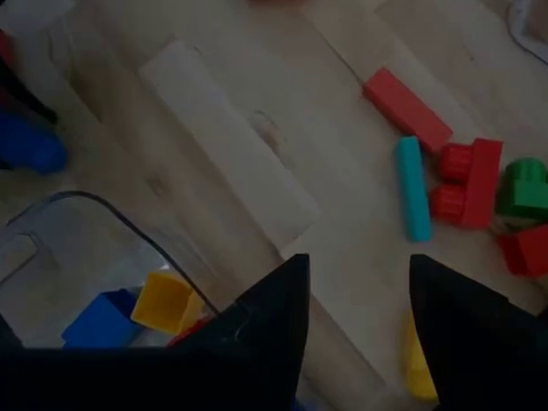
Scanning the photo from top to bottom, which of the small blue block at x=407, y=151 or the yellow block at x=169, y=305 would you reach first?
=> the small blue block
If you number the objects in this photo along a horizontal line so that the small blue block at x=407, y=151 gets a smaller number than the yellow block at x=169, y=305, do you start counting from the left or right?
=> right
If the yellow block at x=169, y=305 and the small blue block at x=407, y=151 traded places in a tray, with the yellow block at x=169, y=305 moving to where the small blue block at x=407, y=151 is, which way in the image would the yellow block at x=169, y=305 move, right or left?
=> right
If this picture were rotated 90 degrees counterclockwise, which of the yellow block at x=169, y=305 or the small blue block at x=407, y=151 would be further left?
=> the small blue block
